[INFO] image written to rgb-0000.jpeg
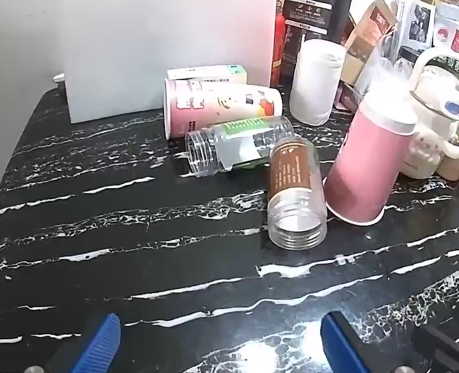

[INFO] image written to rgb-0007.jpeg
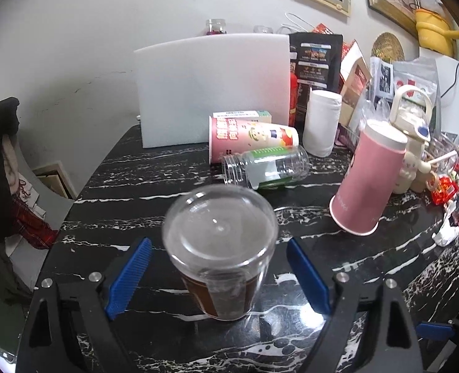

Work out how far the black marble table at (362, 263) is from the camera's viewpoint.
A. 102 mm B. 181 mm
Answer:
B
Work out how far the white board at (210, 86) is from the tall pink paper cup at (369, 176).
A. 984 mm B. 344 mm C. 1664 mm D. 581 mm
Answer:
B
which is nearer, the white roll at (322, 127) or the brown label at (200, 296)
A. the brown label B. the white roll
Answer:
A
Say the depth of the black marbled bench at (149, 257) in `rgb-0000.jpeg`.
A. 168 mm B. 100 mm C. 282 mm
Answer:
C
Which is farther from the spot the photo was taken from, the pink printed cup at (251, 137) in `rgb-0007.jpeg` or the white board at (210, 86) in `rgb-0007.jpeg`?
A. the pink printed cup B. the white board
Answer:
B
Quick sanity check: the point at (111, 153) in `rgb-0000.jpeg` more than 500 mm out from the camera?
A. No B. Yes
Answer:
A
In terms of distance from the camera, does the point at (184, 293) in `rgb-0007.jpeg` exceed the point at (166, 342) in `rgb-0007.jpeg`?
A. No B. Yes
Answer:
B
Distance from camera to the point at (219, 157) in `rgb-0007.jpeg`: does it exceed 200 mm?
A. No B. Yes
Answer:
B
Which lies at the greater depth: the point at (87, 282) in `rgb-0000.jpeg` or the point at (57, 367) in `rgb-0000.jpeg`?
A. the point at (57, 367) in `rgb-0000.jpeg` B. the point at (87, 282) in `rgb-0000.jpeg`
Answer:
B
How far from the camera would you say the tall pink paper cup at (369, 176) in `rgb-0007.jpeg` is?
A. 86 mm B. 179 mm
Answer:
B
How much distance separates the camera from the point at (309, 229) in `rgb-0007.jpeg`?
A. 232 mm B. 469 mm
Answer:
A
